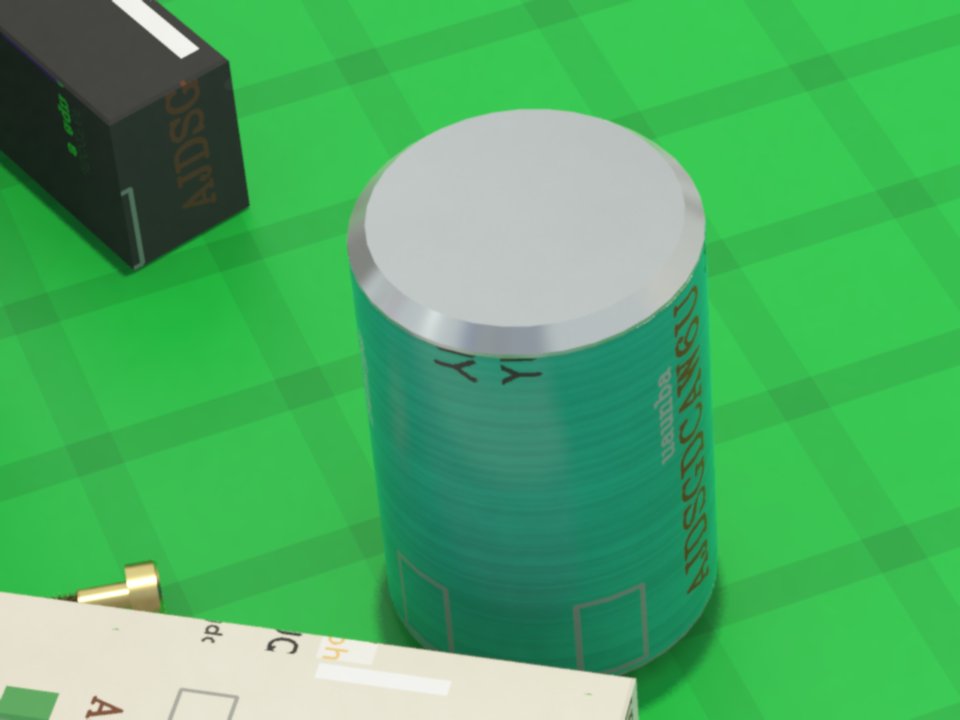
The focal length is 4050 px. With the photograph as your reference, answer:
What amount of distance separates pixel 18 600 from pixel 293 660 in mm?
62

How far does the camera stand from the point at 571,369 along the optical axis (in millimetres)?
813

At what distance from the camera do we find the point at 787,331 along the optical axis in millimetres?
960

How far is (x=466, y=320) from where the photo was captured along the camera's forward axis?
31.94 inches

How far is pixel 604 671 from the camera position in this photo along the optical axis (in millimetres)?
879

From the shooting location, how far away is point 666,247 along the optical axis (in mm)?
823

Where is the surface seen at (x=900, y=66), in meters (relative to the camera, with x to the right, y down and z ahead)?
(0.106, -0.074, 1.026)

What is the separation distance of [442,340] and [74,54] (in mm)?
198

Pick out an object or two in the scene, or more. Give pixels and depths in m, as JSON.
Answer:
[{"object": "can", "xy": [539, 389], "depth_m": 0.816}]

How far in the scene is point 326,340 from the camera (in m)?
0.968

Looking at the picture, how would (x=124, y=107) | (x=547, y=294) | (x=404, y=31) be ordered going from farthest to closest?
(x=404, y=31) → (x=124, y=107) → (x=547, y=294)

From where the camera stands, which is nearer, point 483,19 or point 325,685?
point 325,685

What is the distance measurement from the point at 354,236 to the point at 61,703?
11.4 centimetres

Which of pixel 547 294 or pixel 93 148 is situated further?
pixel 93 148

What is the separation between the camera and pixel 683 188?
0.836 m

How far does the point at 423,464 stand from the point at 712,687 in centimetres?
8.9

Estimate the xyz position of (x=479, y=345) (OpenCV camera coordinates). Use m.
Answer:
(0.000, -0.003, 0.810)

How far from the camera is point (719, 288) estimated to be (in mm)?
972
